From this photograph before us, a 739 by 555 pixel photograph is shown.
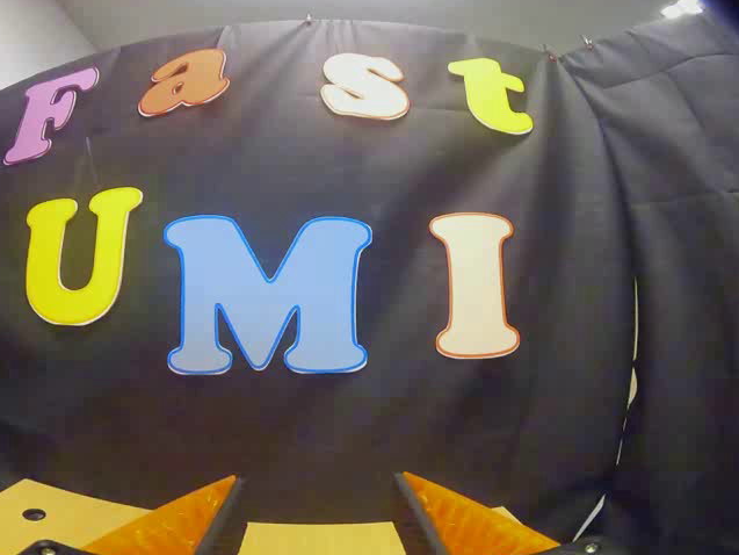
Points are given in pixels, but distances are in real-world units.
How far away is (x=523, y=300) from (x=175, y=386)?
67.5 centimetres

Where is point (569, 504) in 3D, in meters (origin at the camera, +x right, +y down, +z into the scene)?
(0.490, 0.555, 0.612)

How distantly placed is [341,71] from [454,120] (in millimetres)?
277

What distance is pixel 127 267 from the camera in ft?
1.90

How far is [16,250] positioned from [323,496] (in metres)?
0.88

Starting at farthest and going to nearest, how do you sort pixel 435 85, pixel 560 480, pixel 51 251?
pixel 435 85 → pixel 560 480 → pixel 51 251

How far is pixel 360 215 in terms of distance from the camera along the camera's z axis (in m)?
0.66

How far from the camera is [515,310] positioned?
0.68 meters

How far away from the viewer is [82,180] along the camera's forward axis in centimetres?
58.4

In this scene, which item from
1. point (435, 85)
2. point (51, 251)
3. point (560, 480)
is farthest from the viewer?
point (435, 85)

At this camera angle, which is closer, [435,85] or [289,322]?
[289,322]

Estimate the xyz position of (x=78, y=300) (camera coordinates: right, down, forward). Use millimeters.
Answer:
(-550, 30, 551)

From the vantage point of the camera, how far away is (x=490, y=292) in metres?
0.68

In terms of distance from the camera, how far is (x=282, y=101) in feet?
2.24

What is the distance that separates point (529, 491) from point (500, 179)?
0.74 m

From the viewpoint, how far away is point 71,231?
0.57 metres

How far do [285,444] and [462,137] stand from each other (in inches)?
30.29

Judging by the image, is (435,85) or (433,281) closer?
(433,281)

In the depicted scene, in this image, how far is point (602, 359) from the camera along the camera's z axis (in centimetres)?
66.7

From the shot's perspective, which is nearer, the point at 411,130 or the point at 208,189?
the point at 208,189

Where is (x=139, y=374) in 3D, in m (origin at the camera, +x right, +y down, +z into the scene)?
(-0.413, 0.191, 0.557)

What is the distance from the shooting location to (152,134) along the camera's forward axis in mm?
626

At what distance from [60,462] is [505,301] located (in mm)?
1002
